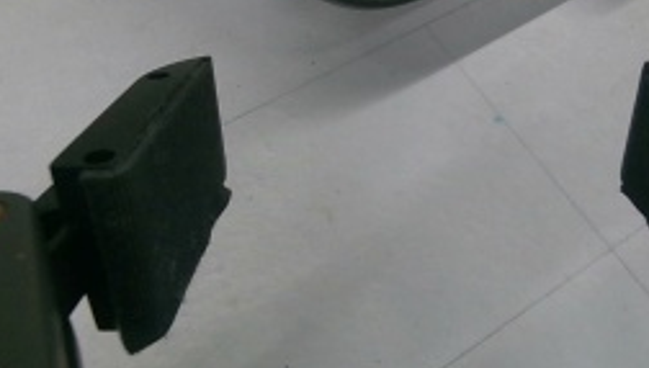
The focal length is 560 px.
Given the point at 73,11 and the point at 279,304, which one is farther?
the point at 73,11

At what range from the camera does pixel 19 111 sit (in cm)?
18.4

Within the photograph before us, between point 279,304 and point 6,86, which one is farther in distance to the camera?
point 6,86

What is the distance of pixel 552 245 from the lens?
15.0 centimetres

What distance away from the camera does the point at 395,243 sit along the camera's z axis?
0.15 m

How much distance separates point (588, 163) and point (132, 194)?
13.3 centimetres

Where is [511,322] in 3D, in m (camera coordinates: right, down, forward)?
(0.049, 0.036, 0.143)

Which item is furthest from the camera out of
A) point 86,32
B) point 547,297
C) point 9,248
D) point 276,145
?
point 86,32

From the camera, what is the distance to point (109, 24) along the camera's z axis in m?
0.20

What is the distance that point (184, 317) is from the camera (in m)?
0.15

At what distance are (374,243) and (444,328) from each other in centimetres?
2.9

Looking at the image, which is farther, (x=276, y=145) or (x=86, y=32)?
(x=86, y=32)

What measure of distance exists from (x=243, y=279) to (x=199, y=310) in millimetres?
13

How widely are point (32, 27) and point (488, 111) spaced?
0.15 metres

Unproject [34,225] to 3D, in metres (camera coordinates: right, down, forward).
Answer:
(-0.036, 0.005, 0.075)

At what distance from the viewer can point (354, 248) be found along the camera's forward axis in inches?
6.10

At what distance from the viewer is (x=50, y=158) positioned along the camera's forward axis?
175mm

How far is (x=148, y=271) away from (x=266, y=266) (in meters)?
0.08

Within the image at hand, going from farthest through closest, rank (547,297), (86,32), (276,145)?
(86,32) > (276,145) > (547,297)

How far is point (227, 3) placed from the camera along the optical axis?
0.646 ft

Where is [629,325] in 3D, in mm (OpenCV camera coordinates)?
(79, 37, 139)

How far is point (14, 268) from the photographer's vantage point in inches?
2.68

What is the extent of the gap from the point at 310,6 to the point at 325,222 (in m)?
0.08
